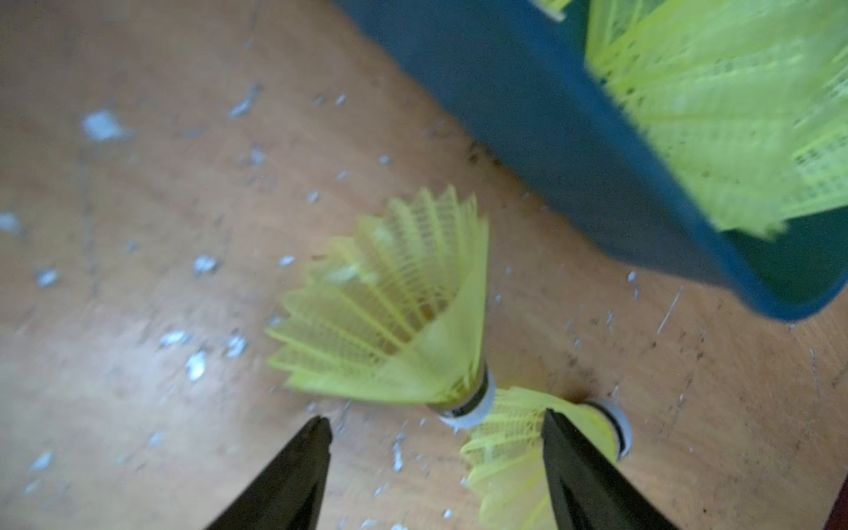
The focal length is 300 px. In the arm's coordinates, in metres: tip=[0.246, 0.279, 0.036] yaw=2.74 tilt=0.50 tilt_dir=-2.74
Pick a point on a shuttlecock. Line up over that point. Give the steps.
Shuttlecock: pixel (381, 334)
Going straight down, the gripper lands at: (406, 393)
Error right in the image: about -0.009 m
Error up in the image: about 0.022 m
Image right, in the arm's axes = (cos(yaw), sin(yaw)) = (cos(2.74), sin(2.74)) = (-0.920, 0.391)
Image up, in the arm's axes = (-sin(yaw), cos(yaw)) = (-0.391, -0.920)
Move = error right * image right + error up * image up = -0.009 * (-0.920, 0.391) + 0.022 * (-0.391, -0.920) = (0.000, -0.024) m
Target = tip + move = (0.246, 0.279) + (0.000, -0.024) = (0.246, 0.255) m
Distance to move = sqrt(0.000^2 + (-0.024)^2) = 0.024 m
Lined up before moving (within 0.02 m)? 0.024 >= 0.02, so no
